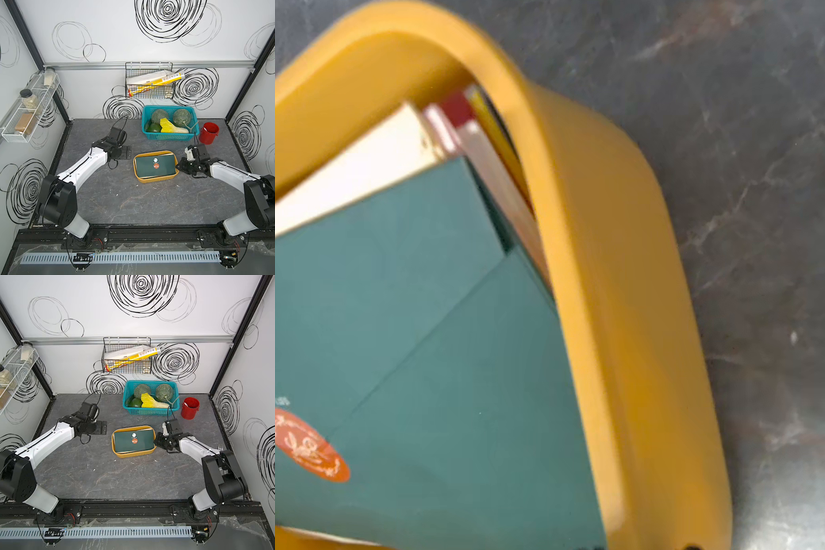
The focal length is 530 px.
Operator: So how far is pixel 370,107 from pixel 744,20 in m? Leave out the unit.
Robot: 0.099
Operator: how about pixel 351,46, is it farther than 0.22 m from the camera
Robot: no
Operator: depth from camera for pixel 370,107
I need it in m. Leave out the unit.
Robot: 0.150
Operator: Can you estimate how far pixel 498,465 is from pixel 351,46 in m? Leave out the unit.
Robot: 0.100
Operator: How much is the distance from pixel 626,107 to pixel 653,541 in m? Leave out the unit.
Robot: 0.108
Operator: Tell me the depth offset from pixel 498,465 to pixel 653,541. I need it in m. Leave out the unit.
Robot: -0.057
